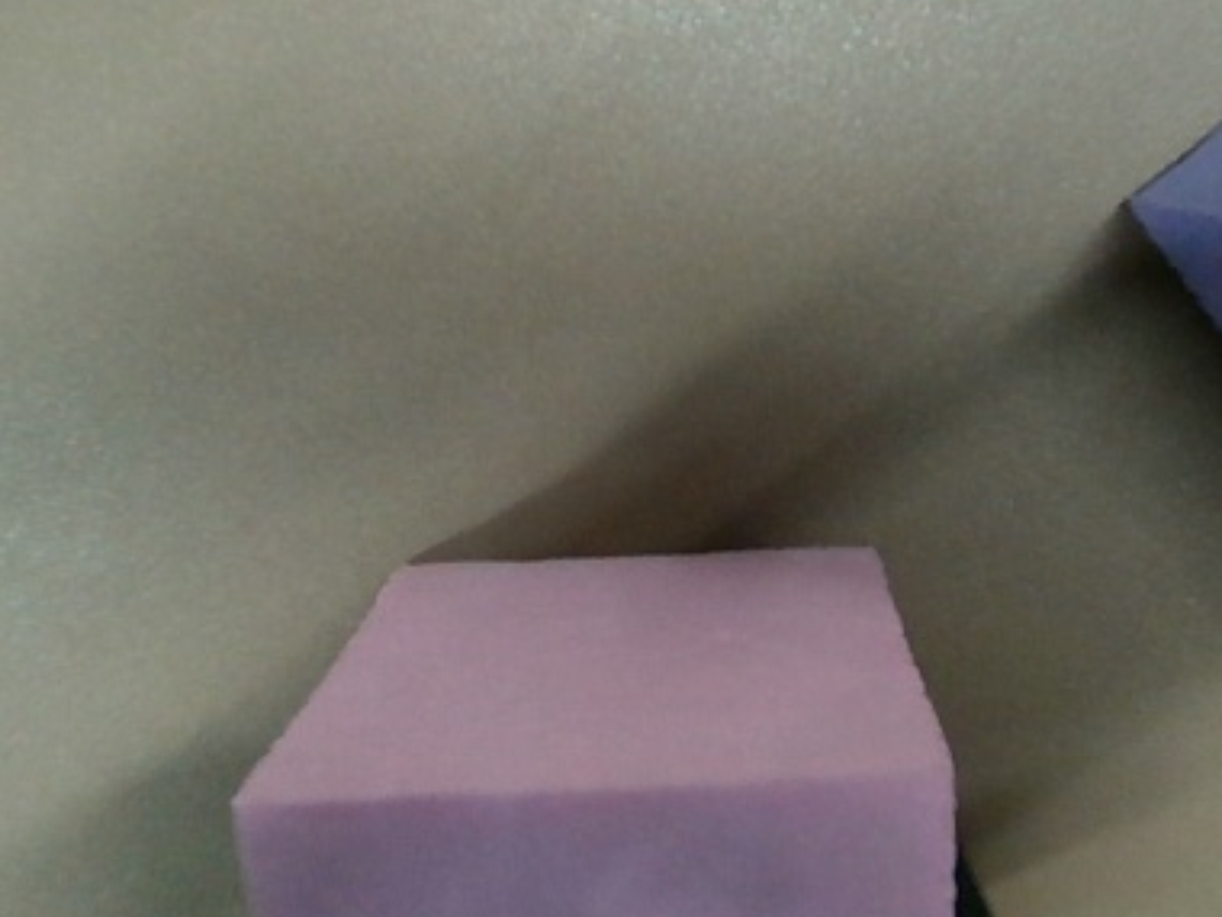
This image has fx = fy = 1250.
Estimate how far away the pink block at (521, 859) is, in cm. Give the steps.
True size ~ 6.2 cm
Edge pixels: (242, 859), (950, 859)
Size in pixels = 950 - 242 = 708 px
Depth = focal length * true size / size in pixels = 1250 * 6.2 / 708 = 10.9 cm
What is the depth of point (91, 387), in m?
0.155
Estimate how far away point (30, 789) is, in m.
0.167
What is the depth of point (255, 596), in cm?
16.1
